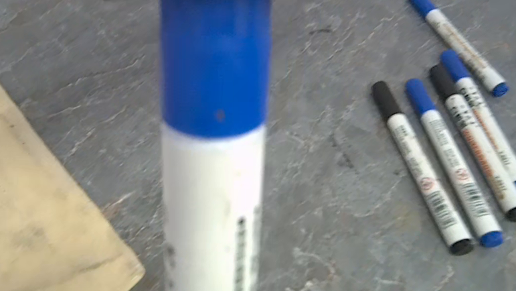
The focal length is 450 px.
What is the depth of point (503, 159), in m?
0.340
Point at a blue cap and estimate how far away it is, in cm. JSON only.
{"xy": [415, 89], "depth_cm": 38.1}
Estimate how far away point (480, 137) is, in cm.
34.9
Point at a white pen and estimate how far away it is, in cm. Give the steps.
Position in the image: (482, 218)
Endpoints: (412, 79), (495, 246)
Size in pixels = √((495 - 412)² + (246 - 79)²) = 186 px
True size ≈ 13.6 cm
Distance = focal length × true size / size in pixels = 450 × 13.6 / 186 = 32.9 cm
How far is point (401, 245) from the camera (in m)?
0.295
